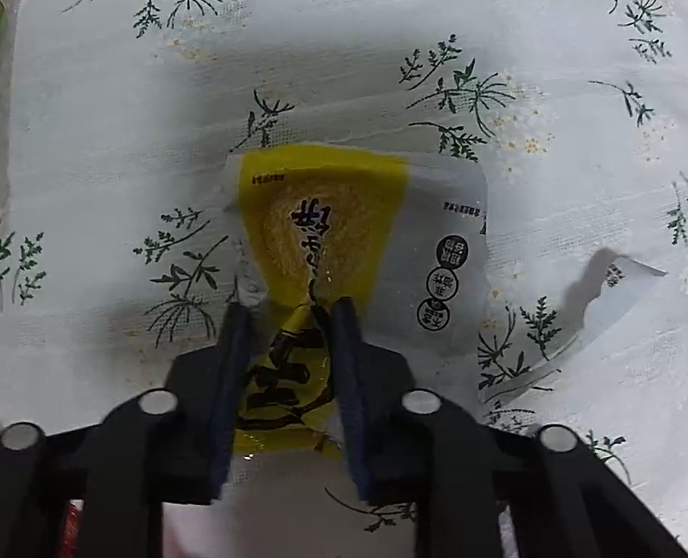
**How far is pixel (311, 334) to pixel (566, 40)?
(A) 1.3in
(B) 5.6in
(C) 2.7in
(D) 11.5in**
B

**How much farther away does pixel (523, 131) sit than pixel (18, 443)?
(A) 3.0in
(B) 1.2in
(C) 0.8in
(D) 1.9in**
A

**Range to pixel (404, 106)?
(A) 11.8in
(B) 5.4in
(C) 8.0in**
B

